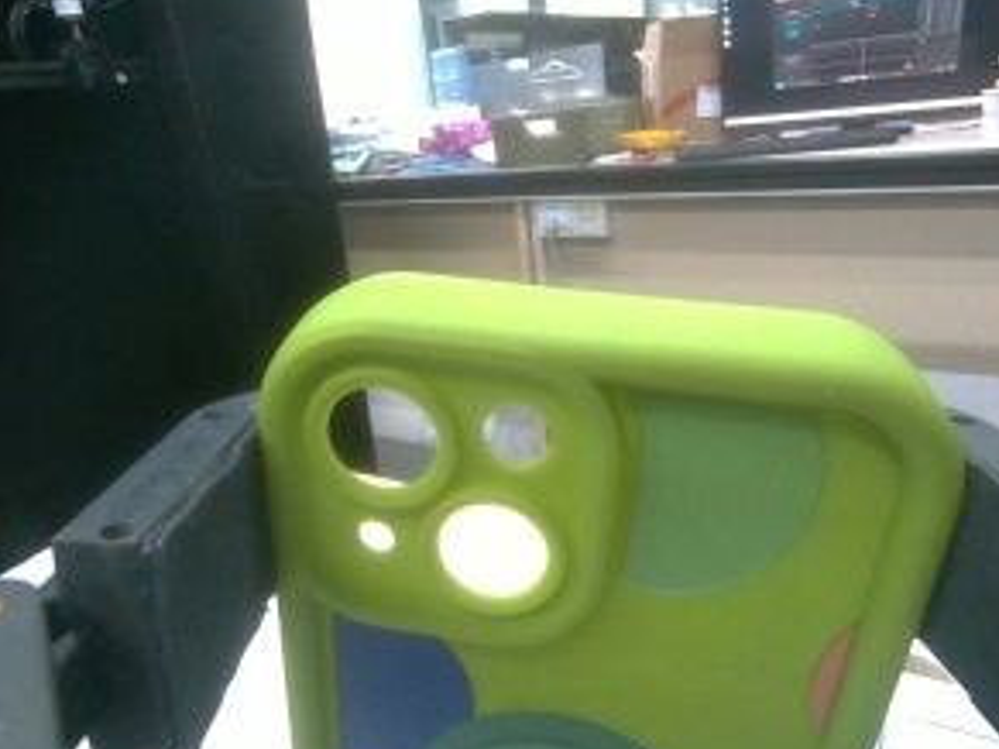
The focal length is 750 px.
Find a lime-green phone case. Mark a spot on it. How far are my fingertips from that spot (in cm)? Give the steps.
Where the fingertips would meet: pixel (563, 436), depth ~ 11.2 cm
Lime-green phone case: pixel (602, 609), depth ~ 7.7 cm
Forward = object depth - fingertip depth = 7.7 - 11.2 = -3.5 cm
Right of the fingertips ~ 0.1 cm
Down from the fingertips ~ 1.5 cm
Distance = sqrt(forward**2 + right**2 + down**2) = sqrt((-3.5)**2 + 0.1**2 + 1.5**2) = 3.8 cm
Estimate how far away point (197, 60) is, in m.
1.383
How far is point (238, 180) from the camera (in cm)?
147.3
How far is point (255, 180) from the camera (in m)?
1.464
